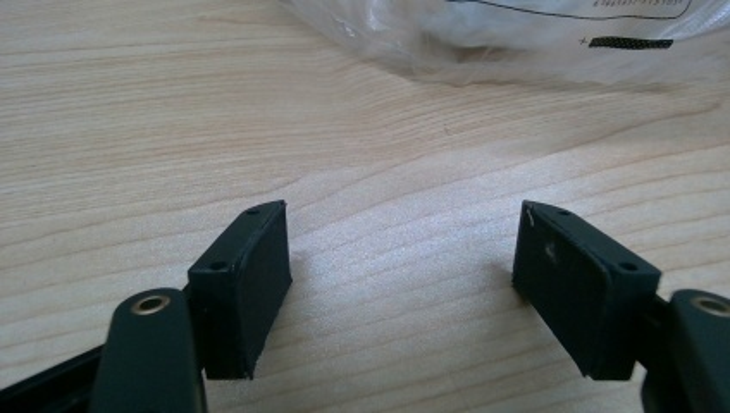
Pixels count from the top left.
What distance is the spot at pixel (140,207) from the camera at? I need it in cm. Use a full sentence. The range from the camera to the spot at pixel (140,207) is 11.9 cm.
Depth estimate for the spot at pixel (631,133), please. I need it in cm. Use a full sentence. The estimated depth of the spot at pixel (631,133) from the camera is 13.3 cm.
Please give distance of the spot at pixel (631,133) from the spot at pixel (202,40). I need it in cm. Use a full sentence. The spot at pixel (631,133) and the spot at pixel (202,40) are 17.3 cm apart.
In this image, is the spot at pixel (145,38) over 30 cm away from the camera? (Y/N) N.
